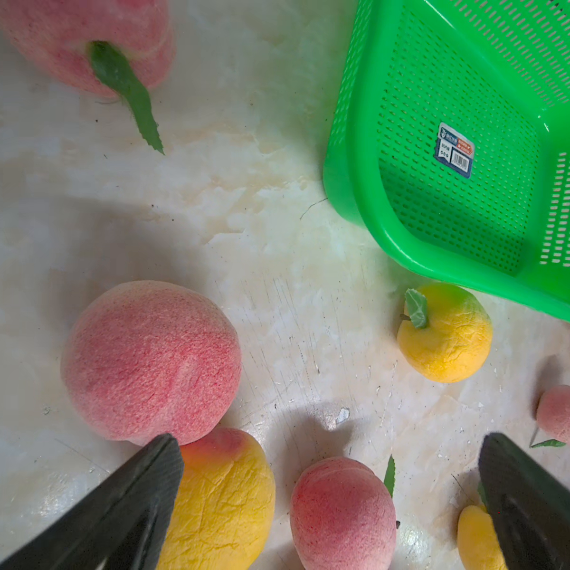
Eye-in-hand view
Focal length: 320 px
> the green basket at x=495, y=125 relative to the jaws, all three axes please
7.1 in right, 2.7 in up, 12.0 in forward
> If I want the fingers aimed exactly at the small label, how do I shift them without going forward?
4.8 in right, 1.9 in up
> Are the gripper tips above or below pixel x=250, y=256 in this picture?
below
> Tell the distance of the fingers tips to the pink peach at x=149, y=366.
about 3.1 in
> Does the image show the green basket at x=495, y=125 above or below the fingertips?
above
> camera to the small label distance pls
about 11.9 in
